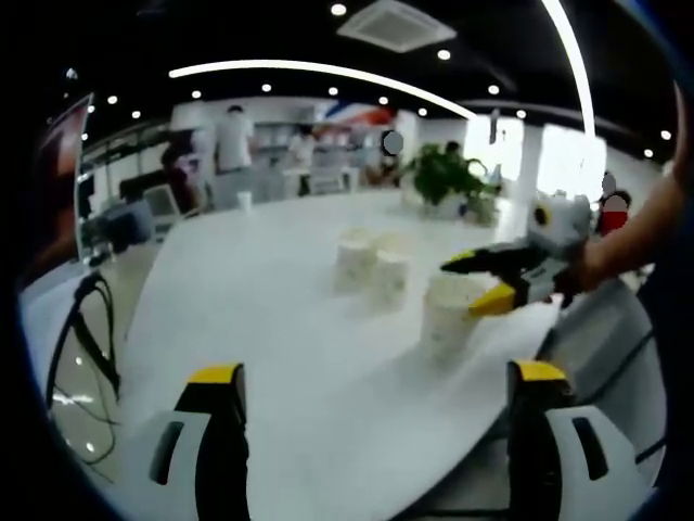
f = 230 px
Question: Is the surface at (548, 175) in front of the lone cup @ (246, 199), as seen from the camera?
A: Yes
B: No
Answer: B

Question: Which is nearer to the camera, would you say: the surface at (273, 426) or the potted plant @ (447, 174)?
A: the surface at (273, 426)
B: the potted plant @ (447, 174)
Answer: A

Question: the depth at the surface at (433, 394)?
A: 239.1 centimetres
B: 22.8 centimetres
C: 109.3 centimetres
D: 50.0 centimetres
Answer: B

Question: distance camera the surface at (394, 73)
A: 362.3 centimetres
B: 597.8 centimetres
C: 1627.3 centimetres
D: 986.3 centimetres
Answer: A

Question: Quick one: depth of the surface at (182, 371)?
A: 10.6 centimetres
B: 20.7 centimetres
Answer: B

